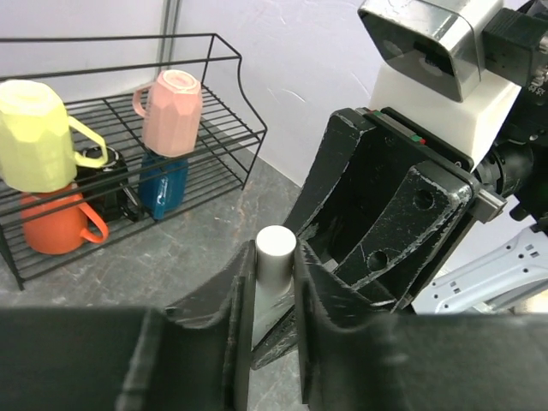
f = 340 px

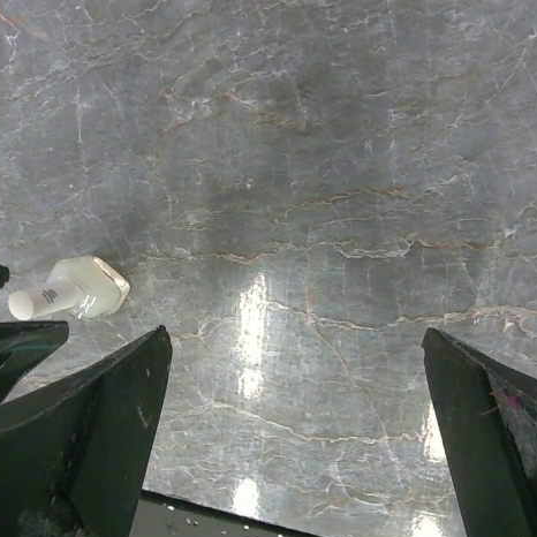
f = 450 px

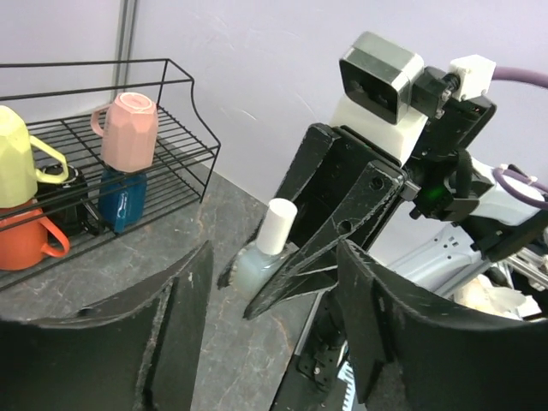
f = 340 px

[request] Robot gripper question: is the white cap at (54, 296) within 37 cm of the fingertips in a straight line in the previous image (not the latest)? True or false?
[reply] True
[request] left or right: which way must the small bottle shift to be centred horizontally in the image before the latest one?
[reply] right
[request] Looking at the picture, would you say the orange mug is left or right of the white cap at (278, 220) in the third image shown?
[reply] left
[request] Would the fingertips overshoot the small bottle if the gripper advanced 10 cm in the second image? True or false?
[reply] True
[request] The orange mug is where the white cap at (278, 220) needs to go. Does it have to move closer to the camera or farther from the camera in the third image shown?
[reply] farther
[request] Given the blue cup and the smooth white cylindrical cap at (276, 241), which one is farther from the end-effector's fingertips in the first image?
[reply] blue cup
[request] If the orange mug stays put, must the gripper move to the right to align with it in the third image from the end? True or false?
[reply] False
